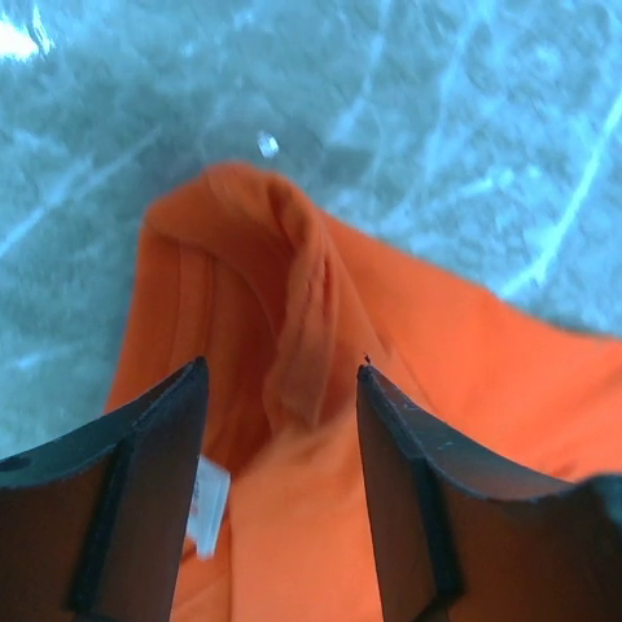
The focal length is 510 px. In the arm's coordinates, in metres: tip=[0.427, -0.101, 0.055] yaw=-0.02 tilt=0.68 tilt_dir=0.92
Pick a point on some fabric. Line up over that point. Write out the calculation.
Fabric: pixel (255, 284)
Where the gripper would land: (245, 337)
Offset right in the picture ≈ 0.004 m
Offset up in the picture ≈ 0.020 m
Picture right, in the arm's axes = (cos(yaw), sin(yaw)) = (cos(-0.02), sin(-0.02)) = (1.000, -0.020)
Picture up, in the arm's axes = (-sin(yaw), cos(yaw)) = (0.020, 1.000)
Move = offset right × picture right + offset up × picture up = 0.004 × (1.000, -0.020) + 0.020 × (0.020, 1.000) = (0.004, 0.020) m
Target = tip + move = (0.427, -0.101) + (0.004, 0.020) = (0.431, -0.081) m
Length of the move = √(0.004² + 0.020²) = 0.02040 m
Lined up to begin with (within 0.02 m)? 0.02040 ≥ 0.02, so no
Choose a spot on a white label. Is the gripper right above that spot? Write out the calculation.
White label: pixel (213, 482)
Where the gripper would land: (245, 337)
Offset right in the picture ≈ -0.016 m
Offset up in the picture ≈ -0.048 m
Picture right, in the arm's axes = (cos(yaw), sin(yaw)) = (cos(-0.02), sin(-0.02)) = (1.000, -0.020)
Picture up, in the arm's axes = (-sin(yaw), cos(yaw)) = (0.020, 1.000)
Move = offset right × picture right + offset up × picture up = -0.016 × (1.000, -0.020) + (-0.048) × (0.020, 1.000) = (-0.017, -0.048) m
Target = tip + move = (0.427, -0.101) + (-0.017, -0.048) = (0.410, -0.149) m
Length of the move = √((-0.017)² + (-0.048)²) = 0.051 m
Lined up (within 0.02 m)? 0.051 ≥ 0.02, so no
